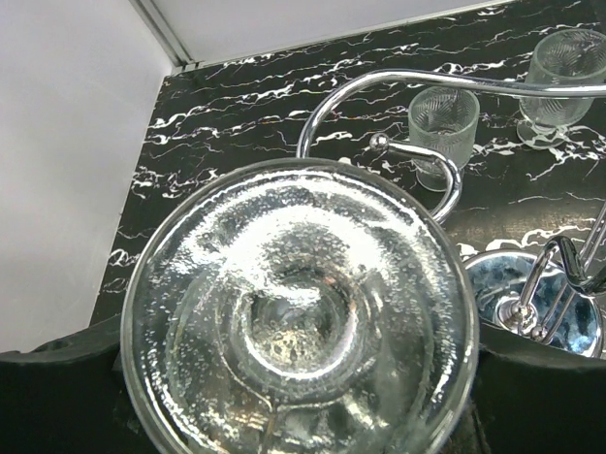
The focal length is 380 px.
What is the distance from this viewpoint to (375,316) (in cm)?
6.1

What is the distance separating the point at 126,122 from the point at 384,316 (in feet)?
2.217

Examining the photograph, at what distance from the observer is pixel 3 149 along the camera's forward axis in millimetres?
437

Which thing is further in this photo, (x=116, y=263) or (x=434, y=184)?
(x=116, y=263)

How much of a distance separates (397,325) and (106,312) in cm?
56.3

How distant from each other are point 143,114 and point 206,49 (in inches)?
7.88

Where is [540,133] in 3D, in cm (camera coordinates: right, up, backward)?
(28.9, 11.4, -45.3)

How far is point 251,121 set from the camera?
61.1cm

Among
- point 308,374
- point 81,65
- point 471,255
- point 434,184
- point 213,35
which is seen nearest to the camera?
point 308,374

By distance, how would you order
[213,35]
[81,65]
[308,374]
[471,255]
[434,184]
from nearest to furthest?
[308,374] → [471,255] → [434,184] → [81,65] → [213,35]

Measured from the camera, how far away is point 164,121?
2.215 feet

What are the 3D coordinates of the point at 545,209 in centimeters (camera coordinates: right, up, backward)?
(27.0, 2.0, -41.5)

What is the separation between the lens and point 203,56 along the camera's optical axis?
2.530 ft

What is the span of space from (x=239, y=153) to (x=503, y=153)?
1.209ft

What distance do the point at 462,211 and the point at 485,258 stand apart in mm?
71

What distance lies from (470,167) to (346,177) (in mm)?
446

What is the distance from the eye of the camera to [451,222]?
0.440 m

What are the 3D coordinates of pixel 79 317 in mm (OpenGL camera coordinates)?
(-307, -124, -515)

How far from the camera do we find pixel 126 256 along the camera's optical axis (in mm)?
564

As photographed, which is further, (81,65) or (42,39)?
(81,65)

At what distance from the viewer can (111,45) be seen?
0.611 meters

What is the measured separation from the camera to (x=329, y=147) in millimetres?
542

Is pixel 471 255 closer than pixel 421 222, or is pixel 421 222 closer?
pixel 421 222
